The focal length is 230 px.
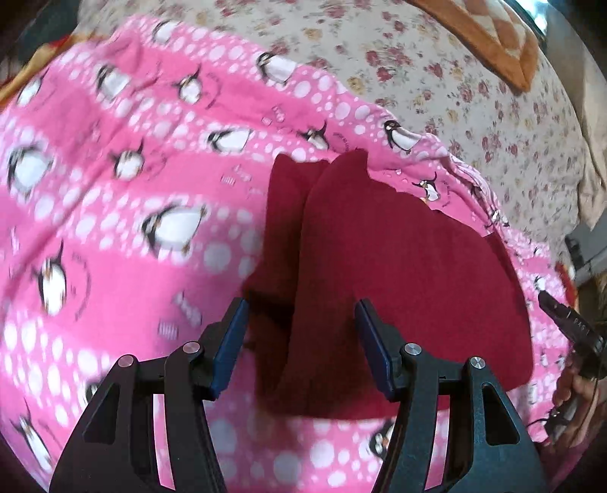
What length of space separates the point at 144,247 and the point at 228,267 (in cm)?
6.7

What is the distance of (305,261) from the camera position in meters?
0.142

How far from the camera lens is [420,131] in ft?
0.971

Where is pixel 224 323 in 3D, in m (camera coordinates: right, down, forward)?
(-0.033, 0.032, 0.094)

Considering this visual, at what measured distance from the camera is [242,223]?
183 mm

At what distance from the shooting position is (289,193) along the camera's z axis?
0.656 feet

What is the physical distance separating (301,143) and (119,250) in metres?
0.241

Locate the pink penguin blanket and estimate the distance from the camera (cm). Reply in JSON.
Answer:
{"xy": [114, 212], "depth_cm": 15.4}

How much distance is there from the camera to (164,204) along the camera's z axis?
0.171 m

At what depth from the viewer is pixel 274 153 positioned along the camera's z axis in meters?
0.262

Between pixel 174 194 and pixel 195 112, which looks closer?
pixel 174 194

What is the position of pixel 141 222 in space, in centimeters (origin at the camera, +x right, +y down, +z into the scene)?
(-12.7, -2.1, 15.6)

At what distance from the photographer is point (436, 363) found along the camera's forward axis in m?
0.065

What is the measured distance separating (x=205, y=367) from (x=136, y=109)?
0.916 ft

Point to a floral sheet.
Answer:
(474, 95)

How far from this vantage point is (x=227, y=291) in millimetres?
149

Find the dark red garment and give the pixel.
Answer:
(398, 288)

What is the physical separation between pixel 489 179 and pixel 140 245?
0.547 metres

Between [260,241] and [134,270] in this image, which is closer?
[134,270]

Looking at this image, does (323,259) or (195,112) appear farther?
(195,112)
